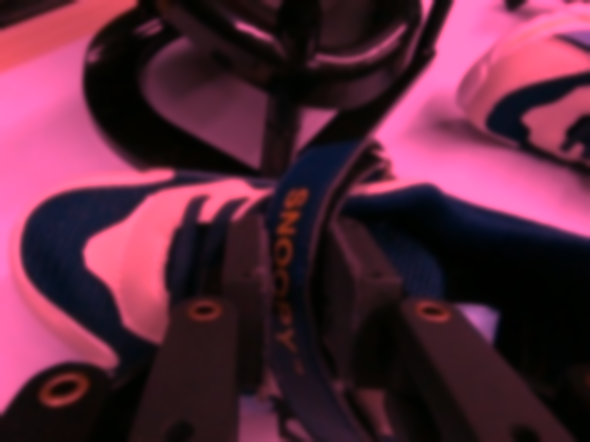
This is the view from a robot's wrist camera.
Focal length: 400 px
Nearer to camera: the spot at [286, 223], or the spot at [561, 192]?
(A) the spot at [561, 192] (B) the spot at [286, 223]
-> B
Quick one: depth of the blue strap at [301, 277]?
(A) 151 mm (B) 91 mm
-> B
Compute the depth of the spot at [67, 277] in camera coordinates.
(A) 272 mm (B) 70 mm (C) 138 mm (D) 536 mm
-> C
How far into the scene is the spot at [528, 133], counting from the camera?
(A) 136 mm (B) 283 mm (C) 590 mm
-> B
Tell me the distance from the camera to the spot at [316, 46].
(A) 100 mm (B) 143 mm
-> B
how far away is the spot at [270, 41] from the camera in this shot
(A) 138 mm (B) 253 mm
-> A
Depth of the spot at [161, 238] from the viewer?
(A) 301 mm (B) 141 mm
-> B
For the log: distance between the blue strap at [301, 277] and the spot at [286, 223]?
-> 14 mm
